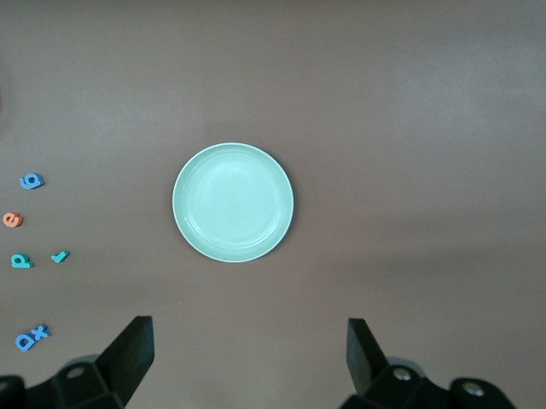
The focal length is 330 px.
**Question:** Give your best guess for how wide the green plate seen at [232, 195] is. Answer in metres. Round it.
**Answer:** 0.20 m

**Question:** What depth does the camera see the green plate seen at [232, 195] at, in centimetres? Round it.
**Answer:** 56 cm

